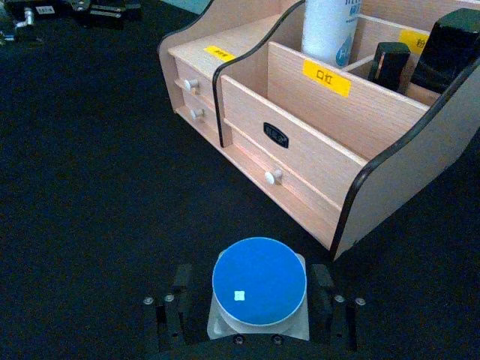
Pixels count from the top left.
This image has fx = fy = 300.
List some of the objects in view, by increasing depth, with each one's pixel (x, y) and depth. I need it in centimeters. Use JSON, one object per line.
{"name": "black box", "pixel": [453, 43], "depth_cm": 17.5}
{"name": "wooden storage organizer", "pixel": [340, 151], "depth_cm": 18.6}
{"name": "black box", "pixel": [390, 59], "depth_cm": 21.0}
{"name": "white bottle", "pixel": [329, 25], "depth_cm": 23.4}

